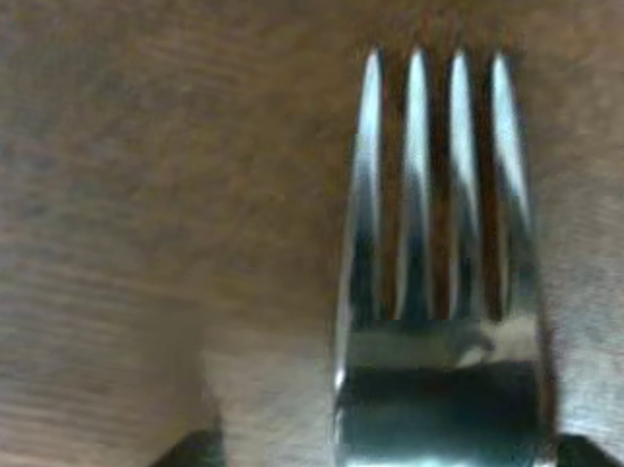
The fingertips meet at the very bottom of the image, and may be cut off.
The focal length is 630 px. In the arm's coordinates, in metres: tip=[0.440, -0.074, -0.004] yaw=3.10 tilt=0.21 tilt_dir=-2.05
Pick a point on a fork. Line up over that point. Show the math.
Fork: at (440, 435)
Spot straight below the gripper: (380, 462)
Gap right in the picture ≈ 0.009 m
Gap up in the picture ≈ 0.008 m
Picture right, in the arm's axes = (cos(yaw), sin(yaw)) = (cos(3.10), sin(3.10)) = (-0.999, 0.042)
Picture up, in the arm's axes = (-sin(yaw), cos(yaw)) = (-0.042, -0.999)
Move = gap right × picture right + gap up × picture up = 0.009 × (-0.999, 0.042) + 0.008 × (-0.042, -0.999) = (-0.009, -0.008) m
New position = tip + move = (0.440, -0.074) + (-0.009, -0.008) = (0.431, -0.082) m
Length of the move = √((-0.009)² + (-0.008)²) = 0.012 m
Lined up before moving (within 0.02 m)? 0.012 < 0.02, so yes
